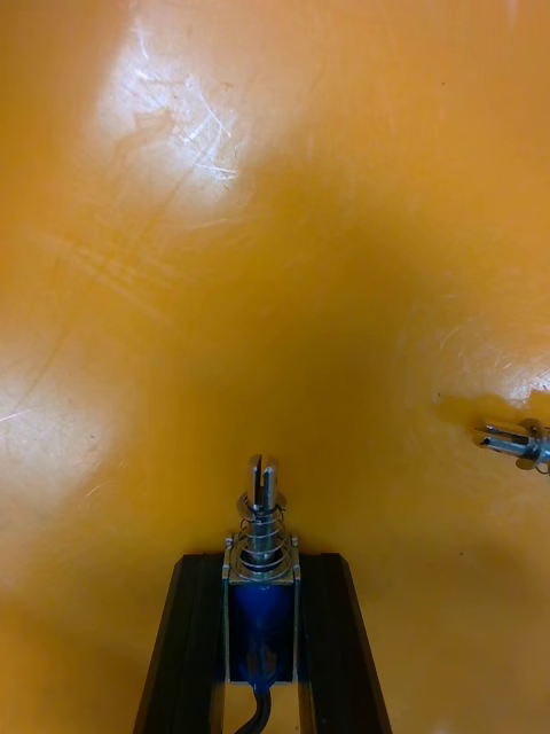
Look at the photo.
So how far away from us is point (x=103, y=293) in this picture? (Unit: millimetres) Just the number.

83

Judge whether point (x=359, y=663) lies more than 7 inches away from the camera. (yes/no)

No.

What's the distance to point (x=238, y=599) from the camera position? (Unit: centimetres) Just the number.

8.8

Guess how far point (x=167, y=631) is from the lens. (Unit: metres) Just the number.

0.078

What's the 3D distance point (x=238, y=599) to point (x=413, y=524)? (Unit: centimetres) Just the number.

3.9

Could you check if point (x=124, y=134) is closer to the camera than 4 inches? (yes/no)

Yes.

